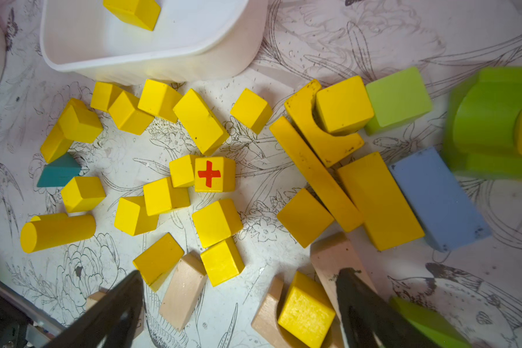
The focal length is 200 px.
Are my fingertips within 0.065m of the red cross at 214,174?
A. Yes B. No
B. No
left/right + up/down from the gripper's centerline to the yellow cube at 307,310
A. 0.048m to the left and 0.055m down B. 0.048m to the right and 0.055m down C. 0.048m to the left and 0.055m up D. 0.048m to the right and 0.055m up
B. 0.048m to the right and 0.055m down
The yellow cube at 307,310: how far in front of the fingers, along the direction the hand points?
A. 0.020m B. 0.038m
A. 0.020m
